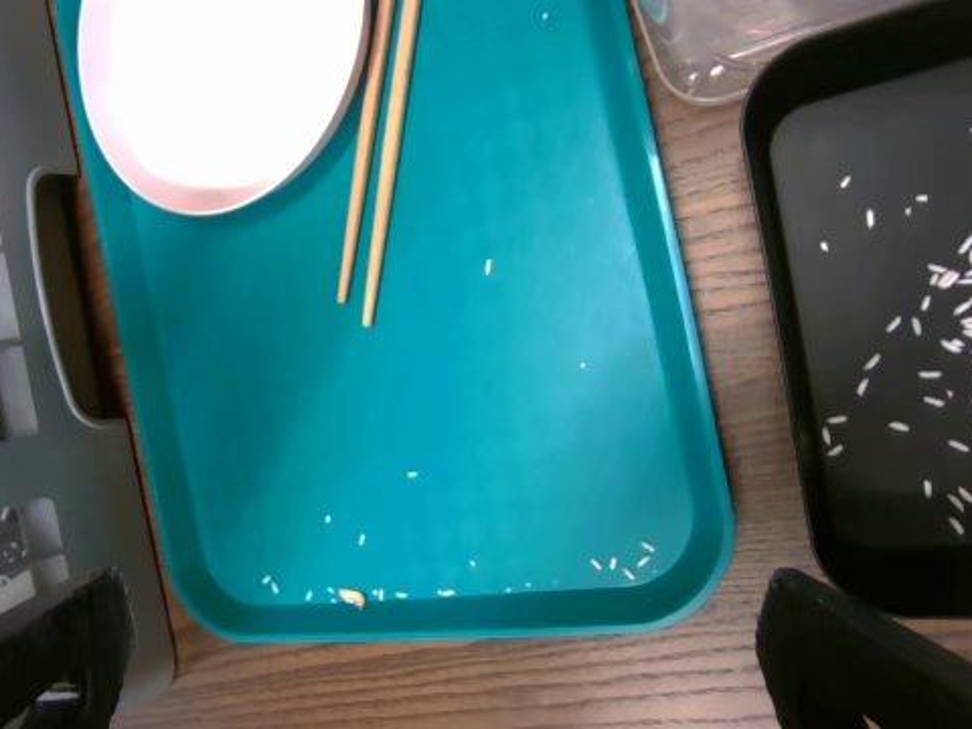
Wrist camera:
### The black tray near column 867, row 102: lateral and vertical shift needed to align the TCP?
(A) right 15.0cm, then up 5.9cm
(B) left 15.0cm, then up 5.9cm
(C) right 15.0cm, then down 5.9cm
(D) left 15.0cm, then down 5.9cm
(A)

### Relative to my gripper, is the teal tray near column 484, row 432 on the left or the right?
(A) right
(B) left
(A)

### How far away along the pointing direction is the teal tray near column 484, row 432 from the gripper fingertips?
(A) 5.1cm
(B) 9.8cm
(C) 18.9cm
(D) 36.3cm
(C)

### What's the distance to the black tray near column 867, row 102 from the camera position?
(A) 41.0cm
(B) 23.1cm
(B)

